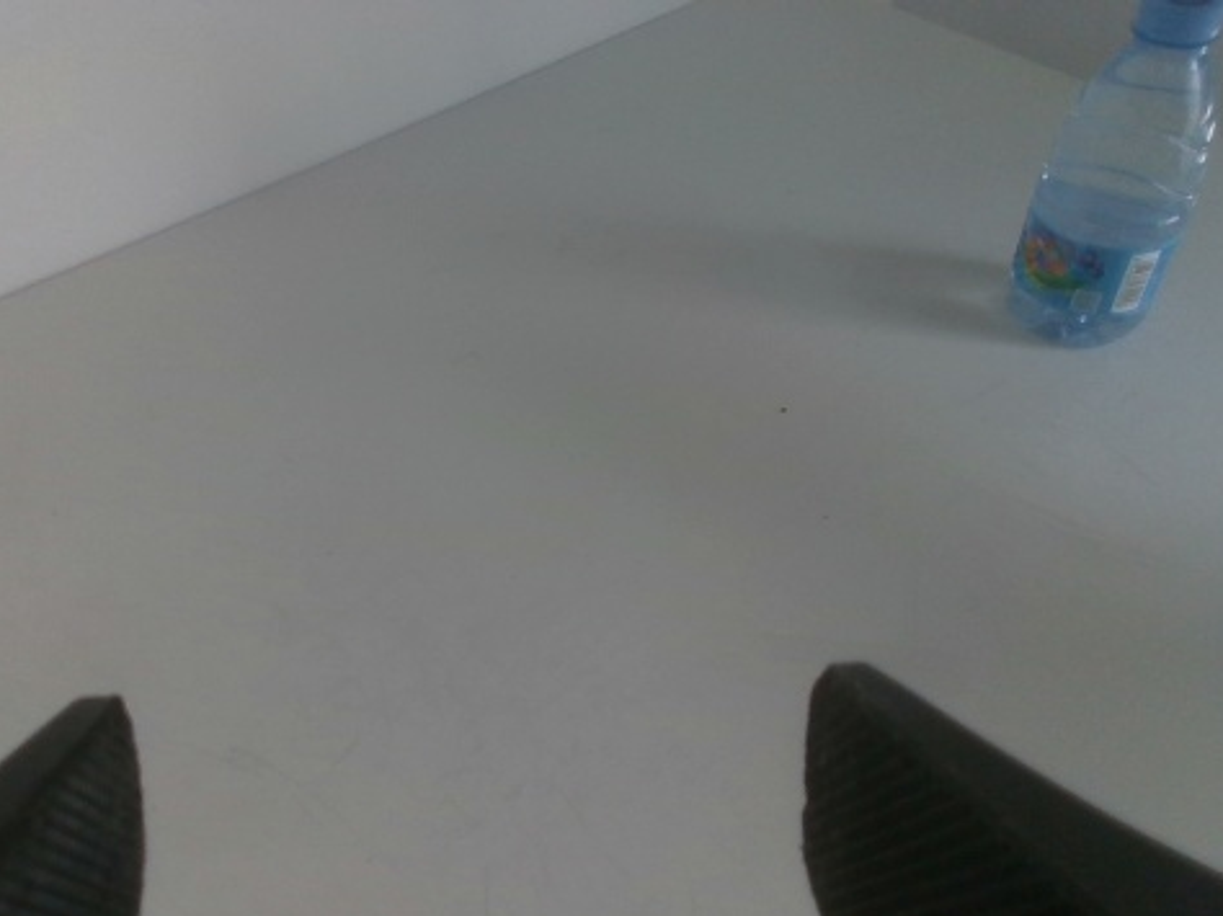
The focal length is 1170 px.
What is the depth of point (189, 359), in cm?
62.2
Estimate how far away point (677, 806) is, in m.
0.41
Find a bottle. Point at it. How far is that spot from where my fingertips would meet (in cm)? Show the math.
Where the fingertips would meet: at (481, 768), depth: about 11.9 cm
Bottle: at (1118, 189), depth: about 50.3 cm
Forward = object depth - fingertip depth = 50.3 - 11.9 = 38.4 cm
Right of the fingertips: about 28.5 cm
Down from the fingertips: about -14.9 cm
Distance = sqrt(forward^2 + right^2 + down^2) = sqrt(38.4^2 + 28.5^2 + (-14.9)^2) = 50.1 cm
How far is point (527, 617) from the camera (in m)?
0.48
